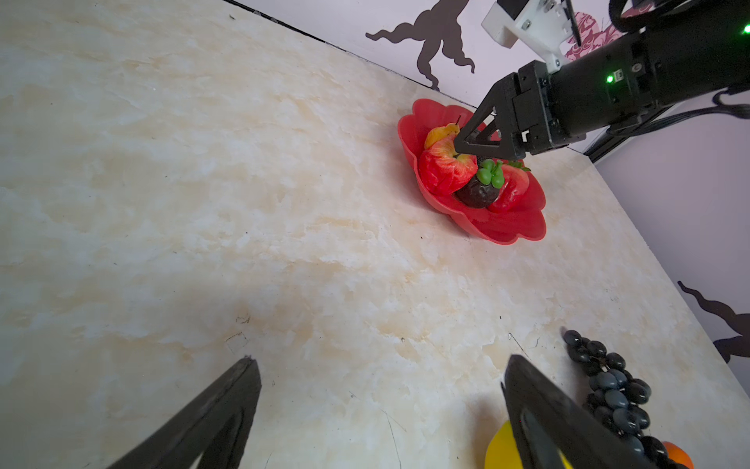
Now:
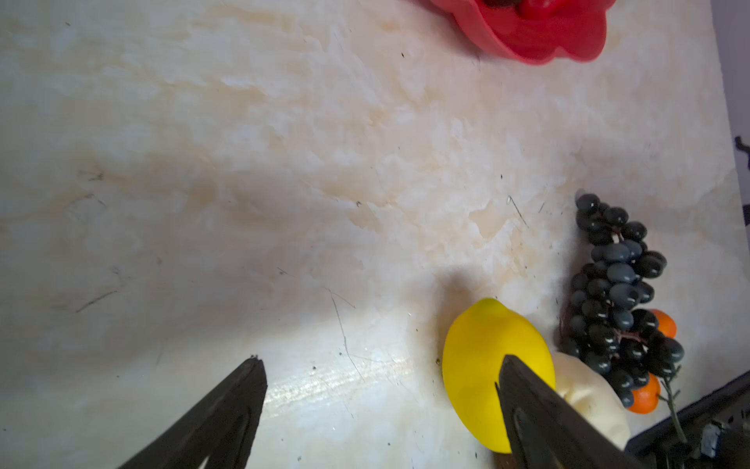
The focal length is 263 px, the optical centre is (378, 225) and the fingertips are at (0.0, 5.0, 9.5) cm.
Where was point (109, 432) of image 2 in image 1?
out of view
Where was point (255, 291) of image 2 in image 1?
[334, 412]
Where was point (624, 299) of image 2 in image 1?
[626, 424]
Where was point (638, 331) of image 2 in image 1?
[653, 461]
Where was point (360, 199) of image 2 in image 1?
[403, 336]
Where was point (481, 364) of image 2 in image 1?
out of view
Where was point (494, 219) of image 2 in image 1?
[502, 352]
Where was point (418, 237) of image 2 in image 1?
[447, 367]
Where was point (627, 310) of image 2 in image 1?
[634, 436]
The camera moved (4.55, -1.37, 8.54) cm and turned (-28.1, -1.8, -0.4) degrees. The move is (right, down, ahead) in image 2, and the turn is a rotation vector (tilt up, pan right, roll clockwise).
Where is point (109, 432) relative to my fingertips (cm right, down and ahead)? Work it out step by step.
In image 1: out of view, so can't triangulate
Estimated depth ≈ 12.7 cm
Right of the camera ≈ -13.0 cm
Down from the camera ≈ 9.4 cm
From the fingertips = (right, down, depth) − fingertips = (-13.0, 9.4, 12.7) − (0.0, 5.0, 9.5) = (-13.0, 4.4, 3.2) cm
Between the fingers? no
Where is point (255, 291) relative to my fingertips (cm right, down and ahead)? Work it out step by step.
In image 1: (334, 412)
Lens distortion: small
With the camera's turn undone = (334, 412) rotated by (28.1, 1.8, 0.4) degrees = (349, 258)
Shift in x = 349 − 255 = 94 px
Pixels from centre = 349 − 378 = -29 px
Depth = (focal length × move right − pixels from centre × move ahead) / shift = (263 × 4.55 − (-29) × 8.54) / 94 = (1196.65 − (-247.66)) / 94 = 1444.31 / 94 = 15.4 cm
Right of the camera ≈ -7.2 cm
Down from the camera ≈ 3.6 cm
From the fingertips = (right, down, depth) − fingertips = (-7.2, 3.6, 15.4) − (0.0, 5.0, 9.5) = (-7.2, -1.4, 5.9) cm
Between the fingers? no
